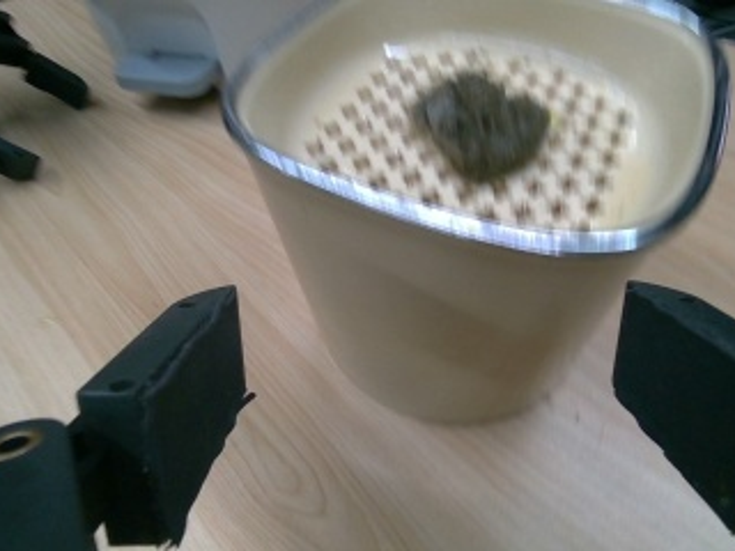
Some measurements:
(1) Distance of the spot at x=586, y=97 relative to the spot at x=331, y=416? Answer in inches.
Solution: 6.7
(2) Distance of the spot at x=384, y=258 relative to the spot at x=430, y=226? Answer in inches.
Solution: 0.8
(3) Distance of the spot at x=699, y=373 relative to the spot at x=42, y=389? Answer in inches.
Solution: 10.5
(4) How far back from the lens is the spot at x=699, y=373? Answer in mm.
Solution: 70
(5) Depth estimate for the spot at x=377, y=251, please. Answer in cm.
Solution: 13.7
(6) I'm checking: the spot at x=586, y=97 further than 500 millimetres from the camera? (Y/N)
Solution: N
